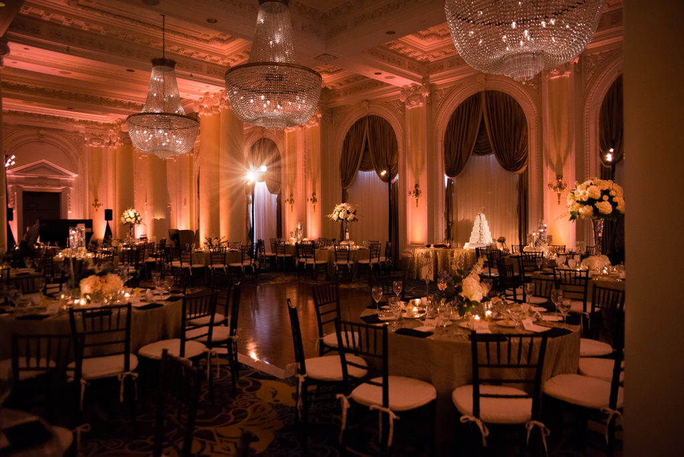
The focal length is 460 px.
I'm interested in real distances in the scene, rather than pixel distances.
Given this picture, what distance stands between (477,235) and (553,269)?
5.73 metres

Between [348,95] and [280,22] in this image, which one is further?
[348,95]

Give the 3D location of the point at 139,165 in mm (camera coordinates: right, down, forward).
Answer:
(-8070, -2521, 18484)

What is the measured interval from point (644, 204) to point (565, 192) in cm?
924

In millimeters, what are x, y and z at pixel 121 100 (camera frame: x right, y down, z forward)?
(-7438, -4310, 15594)

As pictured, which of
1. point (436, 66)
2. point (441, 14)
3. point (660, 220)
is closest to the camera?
point (660, 220)

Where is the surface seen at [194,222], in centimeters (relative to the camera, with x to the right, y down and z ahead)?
(-604, -23, 1897)

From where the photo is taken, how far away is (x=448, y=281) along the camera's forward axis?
137 inches

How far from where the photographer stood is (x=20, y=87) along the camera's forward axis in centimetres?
1385

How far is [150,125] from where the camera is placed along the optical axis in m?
7.91

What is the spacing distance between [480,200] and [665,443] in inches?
436

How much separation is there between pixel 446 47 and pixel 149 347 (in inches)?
393

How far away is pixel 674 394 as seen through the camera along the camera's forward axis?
156cm

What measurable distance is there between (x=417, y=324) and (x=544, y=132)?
27.3 ft

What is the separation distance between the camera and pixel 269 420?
370cm

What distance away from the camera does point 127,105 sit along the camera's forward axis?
15820mm

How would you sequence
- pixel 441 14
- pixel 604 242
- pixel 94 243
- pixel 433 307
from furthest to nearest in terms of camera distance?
pixel 94 243 > pixel 604 242 > pixel 441 14 > pixel 433 307

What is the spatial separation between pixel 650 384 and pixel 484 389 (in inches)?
57.2

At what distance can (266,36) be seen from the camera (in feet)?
17.5

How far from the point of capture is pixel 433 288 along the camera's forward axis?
10.4m

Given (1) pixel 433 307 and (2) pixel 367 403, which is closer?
(2) pixel 367 403

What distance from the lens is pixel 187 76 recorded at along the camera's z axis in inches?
460

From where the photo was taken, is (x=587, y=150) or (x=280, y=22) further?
(x=587, y=150)
